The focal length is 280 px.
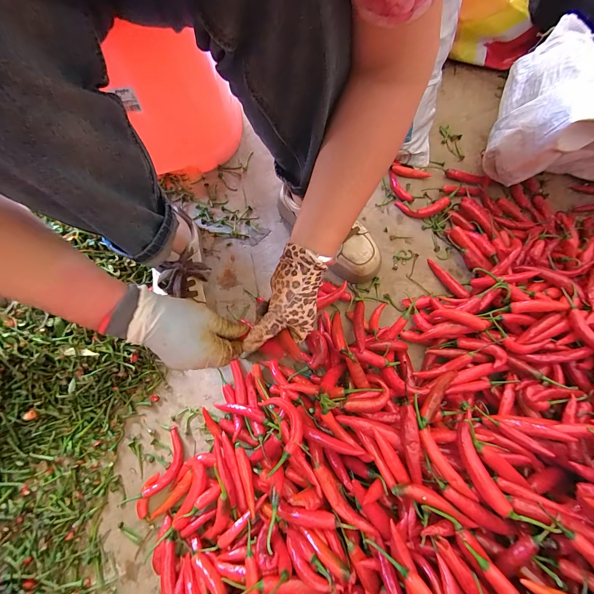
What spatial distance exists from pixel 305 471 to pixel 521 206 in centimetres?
65.5

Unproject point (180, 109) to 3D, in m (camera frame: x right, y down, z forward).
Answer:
(-0.226, -0.362, 0.550)

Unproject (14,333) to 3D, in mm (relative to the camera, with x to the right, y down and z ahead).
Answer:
(-442, 57, 445)

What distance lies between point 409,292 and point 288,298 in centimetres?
31.7

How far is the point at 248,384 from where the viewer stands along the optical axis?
1.584ft

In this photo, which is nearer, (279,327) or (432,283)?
(279,327)

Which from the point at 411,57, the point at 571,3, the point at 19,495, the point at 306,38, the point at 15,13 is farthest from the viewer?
the point at 571,3

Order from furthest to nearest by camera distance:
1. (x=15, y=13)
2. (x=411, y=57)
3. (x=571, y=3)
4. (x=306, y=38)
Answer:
(x=571, y=3)
(x=411, y=57)
(x=306, y=38)
(x=15, y=13)

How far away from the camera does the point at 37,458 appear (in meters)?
0.46

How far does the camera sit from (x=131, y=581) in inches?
16.21

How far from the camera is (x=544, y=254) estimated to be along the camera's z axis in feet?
1.67

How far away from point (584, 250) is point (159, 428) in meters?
0.81

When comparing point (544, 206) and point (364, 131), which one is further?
point (544, 206)

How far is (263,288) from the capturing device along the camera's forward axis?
553mm

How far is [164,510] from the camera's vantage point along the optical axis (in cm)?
43.2

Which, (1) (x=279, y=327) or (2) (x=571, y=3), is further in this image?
(2) (x=571, y=3)

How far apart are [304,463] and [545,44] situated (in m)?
0.76

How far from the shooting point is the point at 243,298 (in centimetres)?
54.9

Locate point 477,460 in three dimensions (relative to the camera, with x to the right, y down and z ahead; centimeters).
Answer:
(21.5, 19.4, 33.8)

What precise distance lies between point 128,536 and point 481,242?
0.77m

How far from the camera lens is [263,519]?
0.39 meters

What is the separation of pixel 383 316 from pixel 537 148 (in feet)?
1.14

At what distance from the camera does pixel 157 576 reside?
41.6 cm
